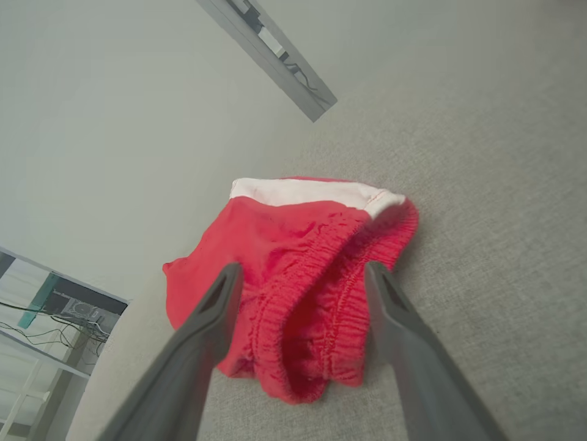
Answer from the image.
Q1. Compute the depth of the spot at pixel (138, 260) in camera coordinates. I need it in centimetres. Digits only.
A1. 101

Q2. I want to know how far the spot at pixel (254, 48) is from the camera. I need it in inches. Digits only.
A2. 24

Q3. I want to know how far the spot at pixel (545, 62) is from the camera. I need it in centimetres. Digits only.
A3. 16

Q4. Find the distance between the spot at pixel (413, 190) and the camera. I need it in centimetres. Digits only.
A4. 18

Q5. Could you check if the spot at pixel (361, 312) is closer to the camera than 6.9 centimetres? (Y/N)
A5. N

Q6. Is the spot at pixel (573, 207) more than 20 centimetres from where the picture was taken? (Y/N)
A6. N

